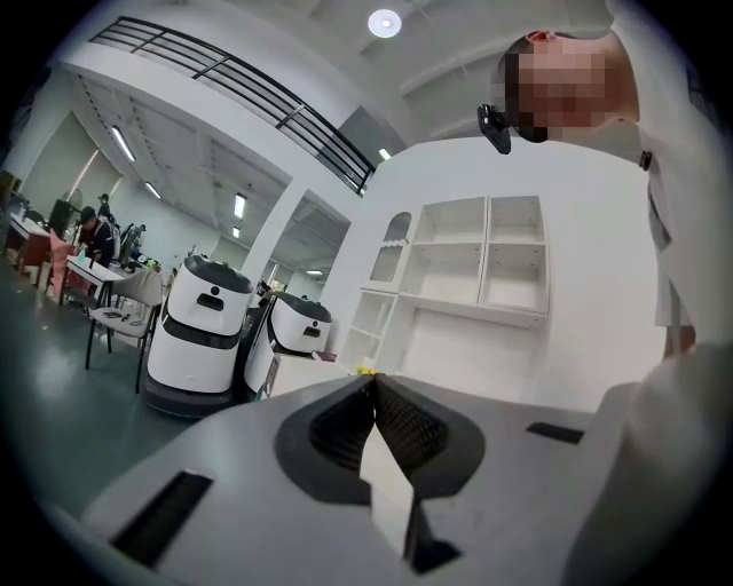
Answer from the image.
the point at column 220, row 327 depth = 87.8 centimetres.
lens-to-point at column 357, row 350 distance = 111.6 centimetres.
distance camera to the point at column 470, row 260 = 92.6 centimetres.
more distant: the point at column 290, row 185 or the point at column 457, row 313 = The point at column 290, row 185.
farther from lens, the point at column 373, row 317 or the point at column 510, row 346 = The point at column 373, row 317.
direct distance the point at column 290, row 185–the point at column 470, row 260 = 203.1 centimetres.
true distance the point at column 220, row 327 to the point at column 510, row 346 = 166.6 centimetres.
